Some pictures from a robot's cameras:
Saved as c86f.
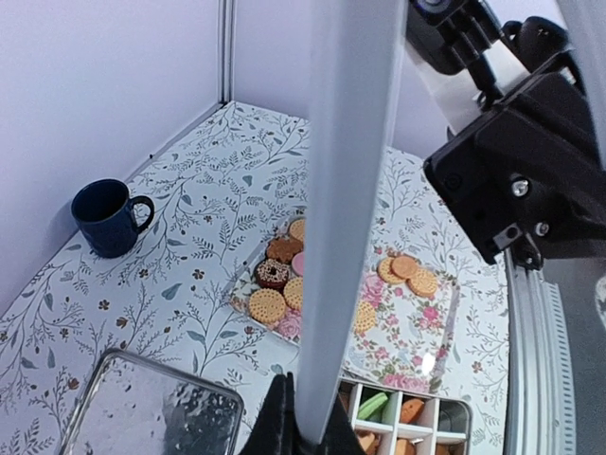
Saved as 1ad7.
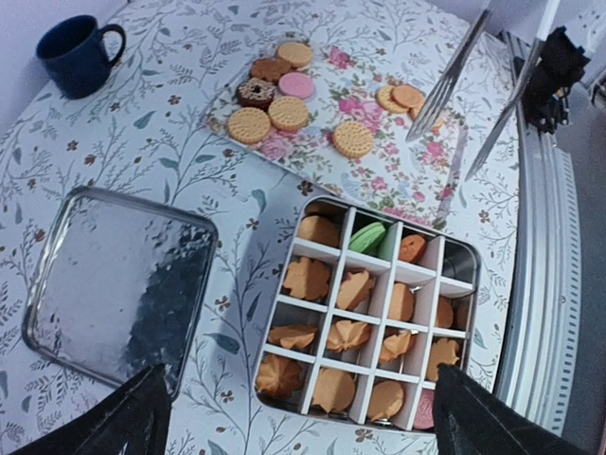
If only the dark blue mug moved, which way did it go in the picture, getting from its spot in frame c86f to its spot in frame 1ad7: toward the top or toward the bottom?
toward the top
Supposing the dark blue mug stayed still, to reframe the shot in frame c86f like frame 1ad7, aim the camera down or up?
down
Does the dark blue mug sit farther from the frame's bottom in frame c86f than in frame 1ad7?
no
